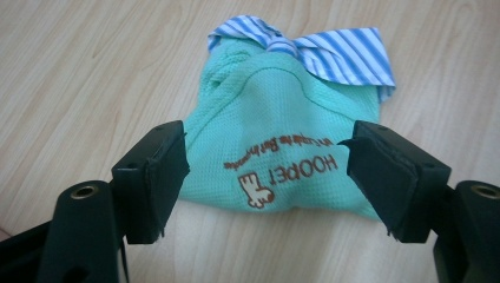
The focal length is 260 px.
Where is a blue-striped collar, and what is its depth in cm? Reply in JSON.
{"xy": [330, 50], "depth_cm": 18.2}
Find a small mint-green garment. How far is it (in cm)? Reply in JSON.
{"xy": [283, 146], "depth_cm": 14.2}
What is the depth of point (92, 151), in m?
0.225
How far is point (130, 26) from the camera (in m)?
0.257
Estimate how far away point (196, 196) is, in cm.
17.7
